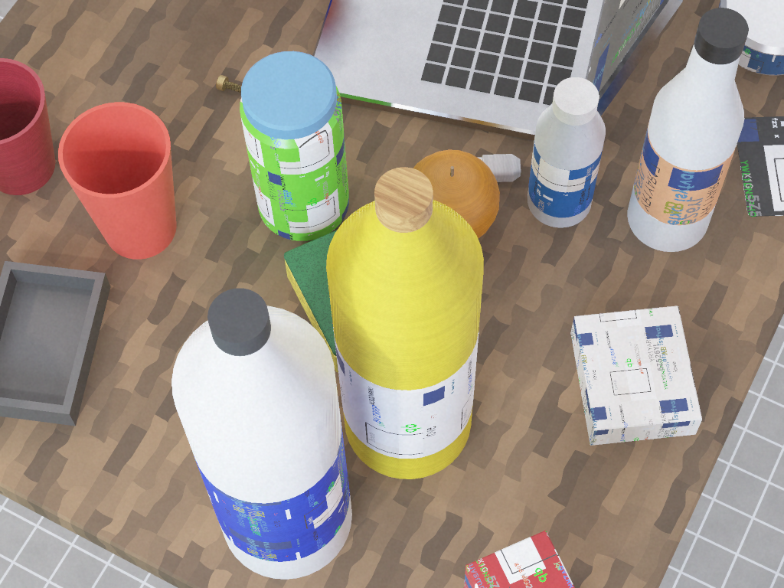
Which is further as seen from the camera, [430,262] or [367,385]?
[367,385]

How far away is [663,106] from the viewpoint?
3.264 feet

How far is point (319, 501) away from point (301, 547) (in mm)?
65

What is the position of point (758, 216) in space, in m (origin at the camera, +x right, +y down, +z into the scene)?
(0.270, -0.057, 1.129)

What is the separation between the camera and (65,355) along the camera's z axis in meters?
1.085

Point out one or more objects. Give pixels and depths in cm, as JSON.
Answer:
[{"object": "jar", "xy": [295, 145], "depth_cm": 100.6}, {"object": "cup", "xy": [122, 164], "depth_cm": 110.6}]

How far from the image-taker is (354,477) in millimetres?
1044

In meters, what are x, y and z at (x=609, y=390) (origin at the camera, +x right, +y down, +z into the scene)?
(0.148, 0.065, 1.038)

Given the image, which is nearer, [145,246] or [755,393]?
[145,246]

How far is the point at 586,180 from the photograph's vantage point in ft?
3.526

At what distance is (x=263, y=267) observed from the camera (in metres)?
1.117

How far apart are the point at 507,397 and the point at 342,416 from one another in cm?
11.6

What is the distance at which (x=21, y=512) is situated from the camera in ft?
6.111

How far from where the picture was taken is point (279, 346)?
0.780 meters

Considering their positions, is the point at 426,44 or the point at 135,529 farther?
the point at 426,44

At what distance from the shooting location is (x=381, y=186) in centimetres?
78.6

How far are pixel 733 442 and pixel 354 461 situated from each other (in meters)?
0.954

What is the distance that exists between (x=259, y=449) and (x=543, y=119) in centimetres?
35.8
